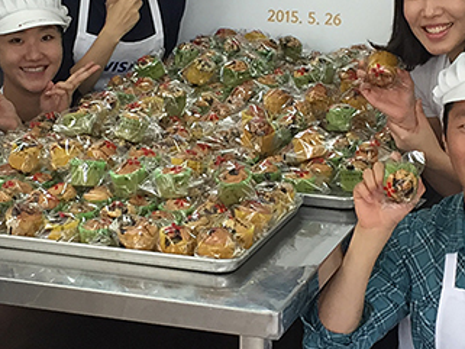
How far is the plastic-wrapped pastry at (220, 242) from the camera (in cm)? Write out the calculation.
Edges: (195, 248), (239, 248)
True size ≈ 7.2 cm
Size in the image = 239 - 195 = 44 px
Focal length ≈ 1010 px
Distance from the camera = focal length * true size / size in the image = 1010 * 7.2 / 44 = 165.3 cm
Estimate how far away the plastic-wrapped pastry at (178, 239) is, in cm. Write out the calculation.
Edges: (158, 239), (194, 239)
True size ≈ 6.1 cm
Size in the image = 194 - 158 = 36 px
Distance from the camera = focal length * true size / size in the image = 1010 * 6.1 / 36 = 171.1 cm
